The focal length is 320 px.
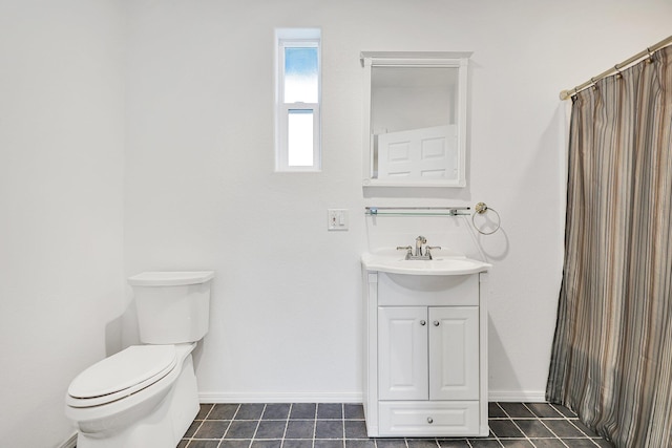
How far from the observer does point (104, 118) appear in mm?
1661

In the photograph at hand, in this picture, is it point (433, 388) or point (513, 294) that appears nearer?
point (433, 388)

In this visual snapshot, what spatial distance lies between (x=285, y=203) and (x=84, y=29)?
1251 mm

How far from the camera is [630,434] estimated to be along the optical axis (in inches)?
52.6

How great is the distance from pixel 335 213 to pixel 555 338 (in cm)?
141

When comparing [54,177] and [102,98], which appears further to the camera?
[102,98]

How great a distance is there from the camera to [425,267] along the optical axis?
5.22 feet

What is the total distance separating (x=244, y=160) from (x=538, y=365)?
203cm

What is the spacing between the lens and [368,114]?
5.75ft

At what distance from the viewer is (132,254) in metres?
1.81

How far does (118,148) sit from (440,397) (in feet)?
6.83

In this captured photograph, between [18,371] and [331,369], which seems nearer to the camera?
[18,371]

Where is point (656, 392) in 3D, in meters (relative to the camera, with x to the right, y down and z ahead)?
(1.24, 0.65, 1.24)

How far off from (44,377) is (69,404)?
355 mm

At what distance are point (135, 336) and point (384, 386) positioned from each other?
141cm

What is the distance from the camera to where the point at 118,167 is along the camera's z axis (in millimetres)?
1759

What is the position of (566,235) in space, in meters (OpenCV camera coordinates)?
(1.27, 0.06, 1.77)

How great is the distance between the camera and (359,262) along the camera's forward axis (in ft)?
5.93

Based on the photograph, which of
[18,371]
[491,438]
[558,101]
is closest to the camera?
[18,371]

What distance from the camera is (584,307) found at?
164 cm

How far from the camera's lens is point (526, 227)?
71.5 inches

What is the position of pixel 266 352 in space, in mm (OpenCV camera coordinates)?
(-395, 725, 1812)

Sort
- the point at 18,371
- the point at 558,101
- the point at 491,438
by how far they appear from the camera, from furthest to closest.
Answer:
the point at 558,101
the point at 491,438
the point at 18,371
